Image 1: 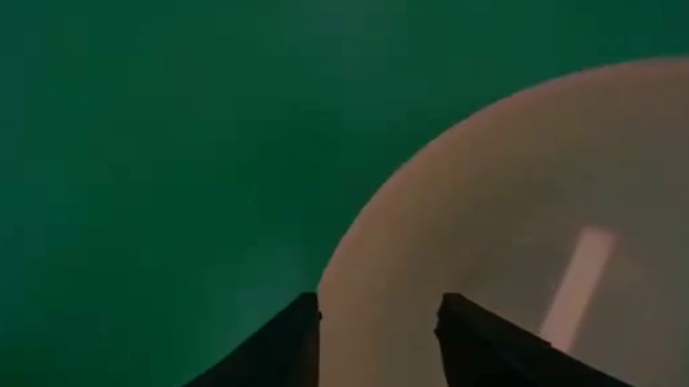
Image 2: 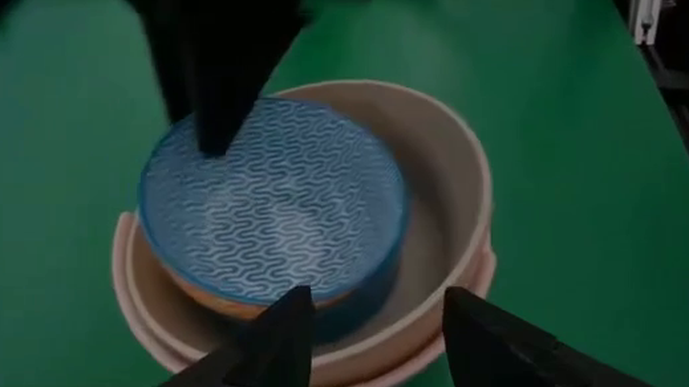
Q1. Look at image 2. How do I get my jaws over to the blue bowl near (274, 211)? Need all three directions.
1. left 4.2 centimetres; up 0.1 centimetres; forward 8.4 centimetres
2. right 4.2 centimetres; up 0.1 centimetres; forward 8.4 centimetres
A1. 1

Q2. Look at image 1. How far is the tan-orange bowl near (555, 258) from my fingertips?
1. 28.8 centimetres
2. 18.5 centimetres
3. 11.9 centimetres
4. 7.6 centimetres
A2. 4

